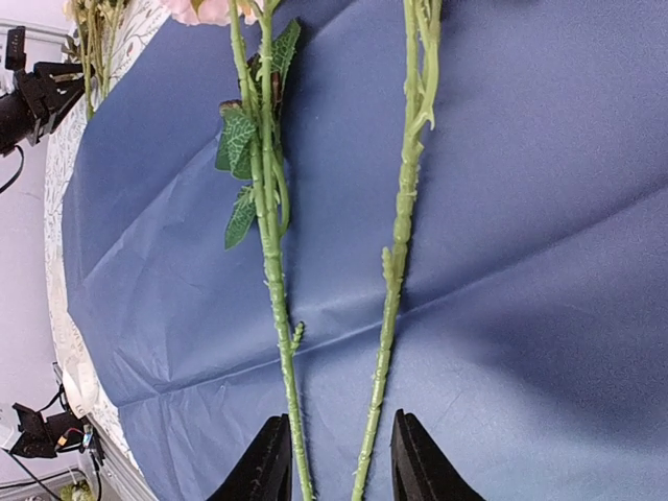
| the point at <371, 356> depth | 13.9 centimetres |
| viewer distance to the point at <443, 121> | 11.6 centimetres |
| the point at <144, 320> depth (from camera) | 23.6 centimetres |
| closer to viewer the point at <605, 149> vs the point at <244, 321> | the point at <605, 149> |
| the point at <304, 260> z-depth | 15.4 centimetres |
